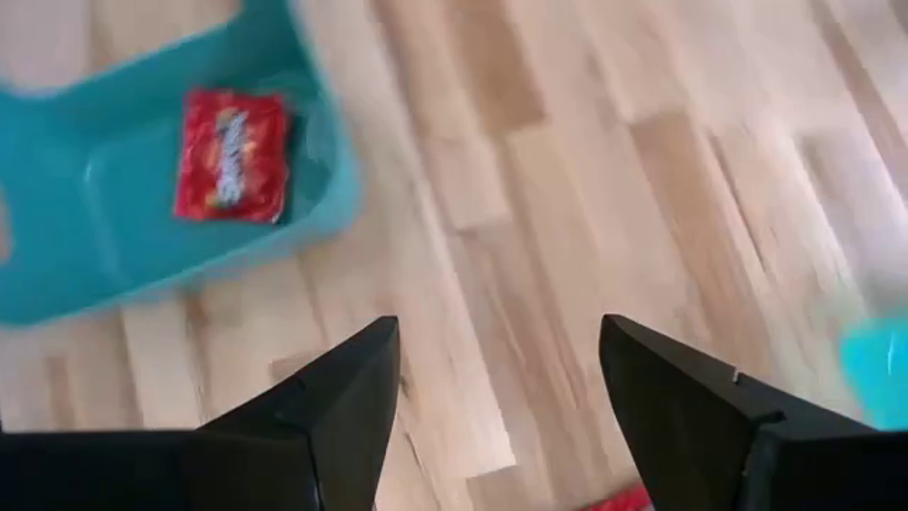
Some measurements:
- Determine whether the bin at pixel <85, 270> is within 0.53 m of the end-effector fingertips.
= Yes
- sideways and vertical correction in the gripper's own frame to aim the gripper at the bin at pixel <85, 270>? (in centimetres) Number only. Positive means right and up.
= (-25.1, -5.5)
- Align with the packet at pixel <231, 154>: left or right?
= left
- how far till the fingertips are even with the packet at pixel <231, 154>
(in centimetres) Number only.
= 20.1
